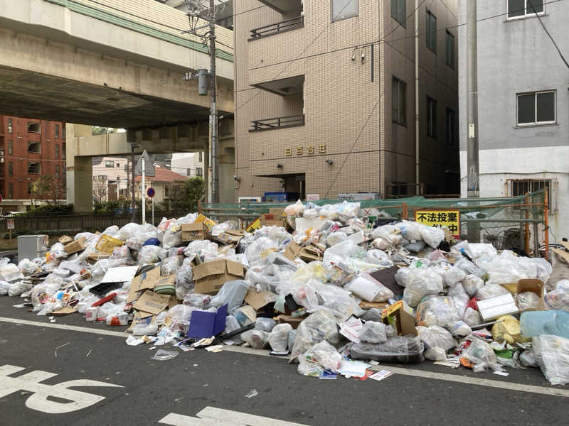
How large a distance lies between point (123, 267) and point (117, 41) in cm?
1381

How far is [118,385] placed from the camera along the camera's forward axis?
4.09 meters

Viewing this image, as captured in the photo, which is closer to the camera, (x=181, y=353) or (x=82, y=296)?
(x=181, y=353)

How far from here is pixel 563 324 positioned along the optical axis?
4391mm

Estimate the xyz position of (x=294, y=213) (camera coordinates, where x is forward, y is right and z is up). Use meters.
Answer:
(9.37, 0.20, -0.01)

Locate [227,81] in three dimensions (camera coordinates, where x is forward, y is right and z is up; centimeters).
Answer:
(2383, -308, 710)

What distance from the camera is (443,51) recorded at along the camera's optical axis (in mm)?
19000

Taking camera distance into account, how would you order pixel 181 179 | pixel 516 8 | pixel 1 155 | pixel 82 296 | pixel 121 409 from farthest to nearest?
pixel 181 179 > pixel 1 155 > pixel 516 8 > pixel 82 296 > pixel 121 409

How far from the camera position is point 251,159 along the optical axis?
16.8 metres

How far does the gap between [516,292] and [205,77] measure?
15421mm

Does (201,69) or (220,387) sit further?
(201,69)

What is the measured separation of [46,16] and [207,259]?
44.4ft

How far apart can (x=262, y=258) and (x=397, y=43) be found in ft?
35.8

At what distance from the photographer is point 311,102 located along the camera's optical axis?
50.5ft

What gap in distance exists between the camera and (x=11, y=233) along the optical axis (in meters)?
22.1

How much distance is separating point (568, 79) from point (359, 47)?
6.07m

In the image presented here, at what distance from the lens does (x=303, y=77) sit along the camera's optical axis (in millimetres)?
15727

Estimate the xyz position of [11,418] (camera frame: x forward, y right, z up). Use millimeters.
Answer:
(3461, -2137, -1609)

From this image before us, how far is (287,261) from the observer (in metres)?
6.74

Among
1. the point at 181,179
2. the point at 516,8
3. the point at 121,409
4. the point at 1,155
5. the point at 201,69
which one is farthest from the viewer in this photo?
the point at 181,179

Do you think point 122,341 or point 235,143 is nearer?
point 122,341

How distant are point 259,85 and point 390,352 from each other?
44.8ft

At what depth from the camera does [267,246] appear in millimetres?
7945
